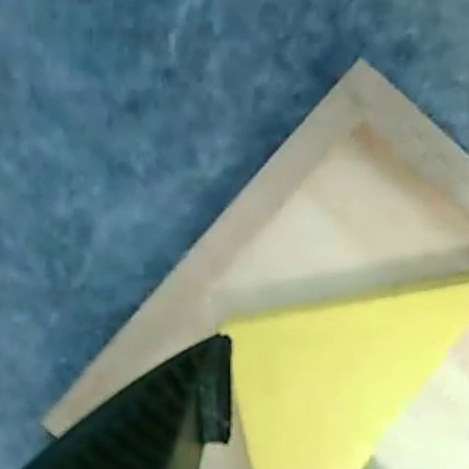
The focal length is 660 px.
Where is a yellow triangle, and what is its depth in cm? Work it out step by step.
Pixel: (328, 372)
Endpoints: (245, 318), (389, 426)
Span in pixels = sqrt((389 - 245)^2 + (426 - 318)^2) = 180 px
Physical span: about 4.4 cm
Distance = focal length * physical span / span in pixels = 660 * 4.4 / 180 = 16.1 cm
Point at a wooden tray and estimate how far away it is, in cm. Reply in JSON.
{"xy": [367, 202], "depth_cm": 16.3}
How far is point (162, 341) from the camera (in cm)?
16.4
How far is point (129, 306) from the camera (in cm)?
17.1
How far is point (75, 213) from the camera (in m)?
0.167
